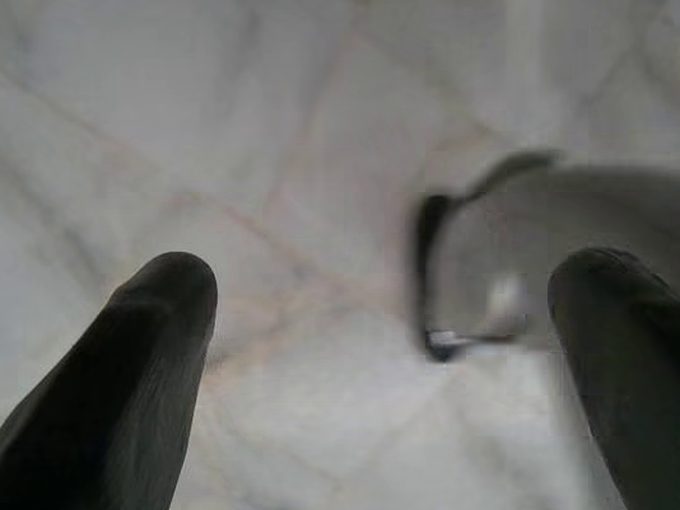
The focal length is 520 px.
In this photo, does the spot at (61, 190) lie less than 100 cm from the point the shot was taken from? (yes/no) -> Yes.
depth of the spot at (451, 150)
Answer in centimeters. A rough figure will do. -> 58 cm.
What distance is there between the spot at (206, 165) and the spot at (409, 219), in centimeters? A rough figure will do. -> 24 cm.
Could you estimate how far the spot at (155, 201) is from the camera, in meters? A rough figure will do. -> 0.61 m.
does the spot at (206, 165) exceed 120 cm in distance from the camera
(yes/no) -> No.
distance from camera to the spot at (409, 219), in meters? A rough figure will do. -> 0.59 m.
